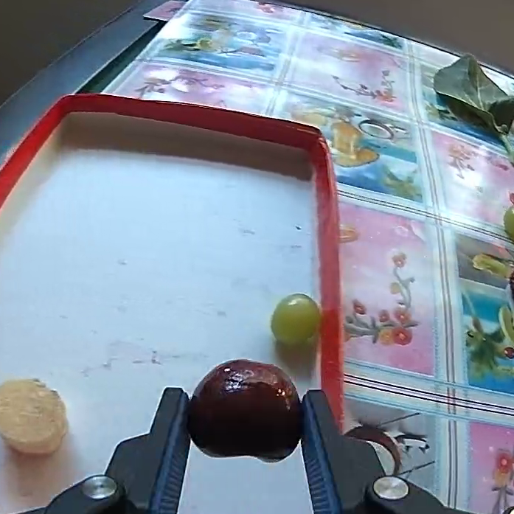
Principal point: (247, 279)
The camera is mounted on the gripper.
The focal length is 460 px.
- Using the camera axes x right, y down, z forward, what are the x, y, z coordinates of the green grape in mm?
= (24, 17, 218)
- What are the coordinates, in mm, of the dark plum in a camera-centered frame with axes x right, y down, z forward?
= (0, 31, 111)
- Camera-frame coordinates of the pale round slice (x right, y down, z forward), in mm?
= (-87, 53, 162)
